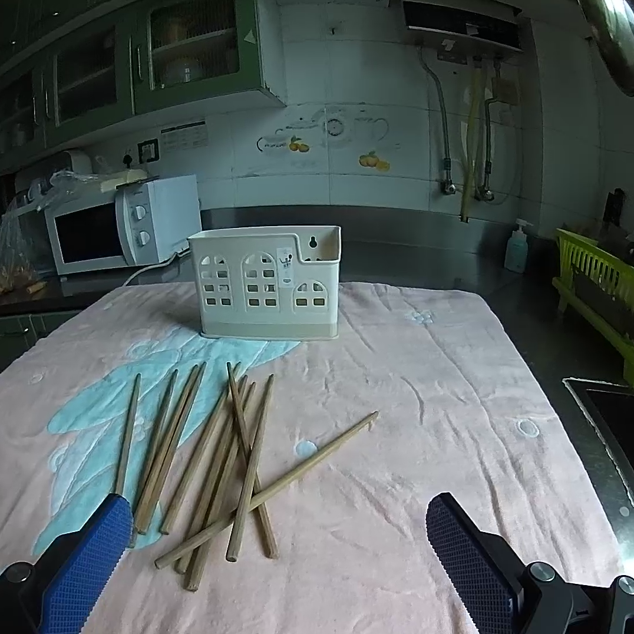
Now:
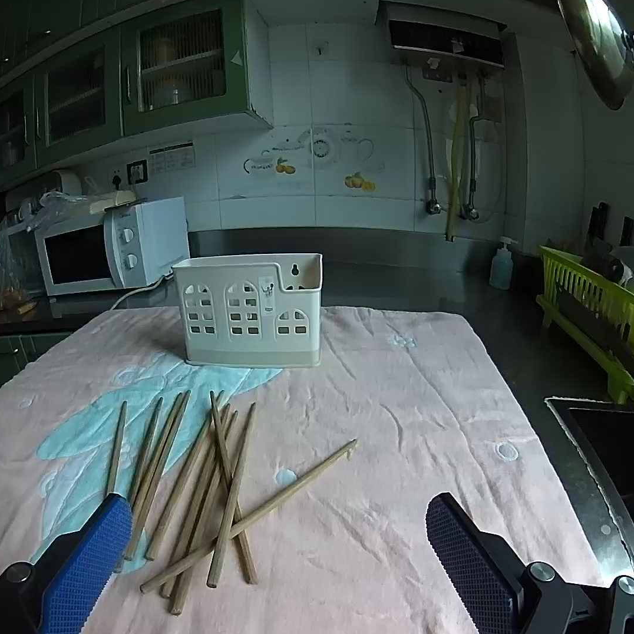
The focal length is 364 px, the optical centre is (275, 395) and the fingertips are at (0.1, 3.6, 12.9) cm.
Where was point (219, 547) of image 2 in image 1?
[238, 519]
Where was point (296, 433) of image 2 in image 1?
[316, 405]
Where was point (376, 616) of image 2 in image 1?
[401, 592]
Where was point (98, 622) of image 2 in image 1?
[111, 597]
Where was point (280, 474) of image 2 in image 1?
[300, 446]
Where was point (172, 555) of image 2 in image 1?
[189, 529]
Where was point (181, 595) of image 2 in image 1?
[198, 570]
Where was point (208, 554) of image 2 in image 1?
[227, 526]
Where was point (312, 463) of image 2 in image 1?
[333, 434]
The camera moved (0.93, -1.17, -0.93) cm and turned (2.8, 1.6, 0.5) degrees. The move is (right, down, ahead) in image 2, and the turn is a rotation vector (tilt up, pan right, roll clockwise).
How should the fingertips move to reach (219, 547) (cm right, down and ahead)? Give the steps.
Same point in image 1: (238, 519)
Lens distortion: too large to triangulate
Depth by eye ≈ 23.8 cm
Right of the camera ≈ -3.9 cm
Down from the camera ≈ 10.7 cm
Offset = (right, down, depth) - fingertips = (-3.9, 10.7, 23.8) - (0.1, 3.6, 12.9) = (-4.0, 7.1, 10.9) cm
Between the fingers? no
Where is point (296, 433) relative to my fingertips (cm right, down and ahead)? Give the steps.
Same point in image 1: (316, 405)
Lens distortion: small
With the camera's turn undone = (316, 405) rotated by (-2.8, -1.6, -0.5) degrees = (306, 422)
Disparity in y = 422 - 433 = -11 px
Pixels from centre = 422 - 395 = 27 px
Depth = (focal length * move down - pixels from centre * move ahead) / disparity = (364 * (-1.17) - 27 * (-0.93)) / (-11) = (-425.88 - (-25.11)) / (-11) = -400.77 / (-11) = 36.4 cm
Right of the camera = (x - centre x) * depth / focal length = (296 - 275) * 36.4 / 364 = 2.1 cm
Down from the camera = (y - centre y) * depth / focal length = (433 - 395) * 36.4 / 364 = 3.8 cm
Offset = (right, down, depth) - fingertips = (2.1, 3.8, 36.4) - (0.1, 3.6, 12.9) = (2.0, 0.2, 23.5) cm
Between the fingers? no
